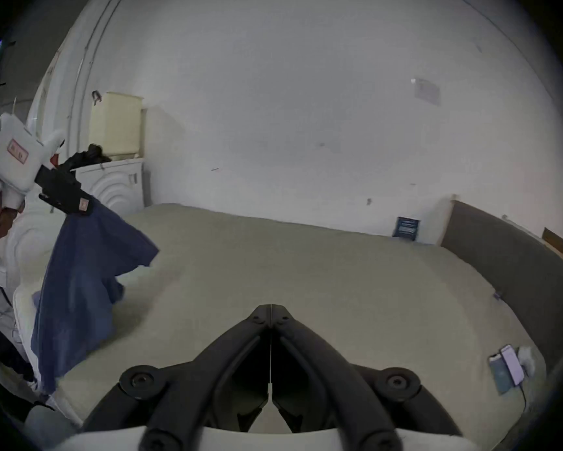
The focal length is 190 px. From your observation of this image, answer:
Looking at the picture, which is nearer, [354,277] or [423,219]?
[354,277]

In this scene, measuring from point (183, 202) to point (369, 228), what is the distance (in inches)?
50.11

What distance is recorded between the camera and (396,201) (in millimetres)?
995

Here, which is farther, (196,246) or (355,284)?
(196,246)

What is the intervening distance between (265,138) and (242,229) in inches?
21.21

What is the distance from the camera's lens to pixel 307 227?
3.422ft

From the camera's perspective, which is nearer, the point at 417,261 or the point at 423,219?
the point at 417,261

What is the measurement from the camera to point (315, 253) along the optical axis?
2.430ft

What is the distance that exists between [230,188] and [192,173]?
0.303m

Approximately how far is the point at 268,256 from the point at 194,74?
129.2 centimetres

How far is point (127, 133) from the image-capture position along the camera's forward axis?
92.3 cm

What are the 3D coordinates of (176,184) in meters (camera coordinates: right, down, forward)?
(-0.754, -0.292, 1.167)

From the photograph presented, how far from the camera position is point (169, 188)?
1185 mm

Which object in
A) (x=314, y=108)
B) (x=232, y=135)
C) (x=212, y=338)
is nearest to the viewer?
(x=212, y=338)

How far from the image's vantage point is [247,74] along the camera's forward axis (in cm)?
87.0

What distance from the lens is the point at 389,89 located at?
782 millimetres

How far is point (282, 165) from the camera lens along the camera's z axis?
40.72 inches

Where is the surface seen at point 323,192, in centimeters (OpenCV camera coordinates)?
(24.6, -19.3, 104.7)

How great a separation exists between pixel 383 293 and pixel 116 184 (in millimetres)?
1523

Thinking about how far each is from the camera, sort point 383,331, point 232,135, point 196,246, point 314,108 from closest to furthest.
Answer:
point 383,331, point 196,246, point 314,108, point 232,135

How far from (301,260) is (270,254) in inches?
4.74

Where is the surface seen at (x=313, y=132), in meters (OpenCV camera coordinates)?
(0.186, -0.519, 0.948)

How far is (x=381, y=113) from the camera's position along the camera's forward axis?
2.773 ft
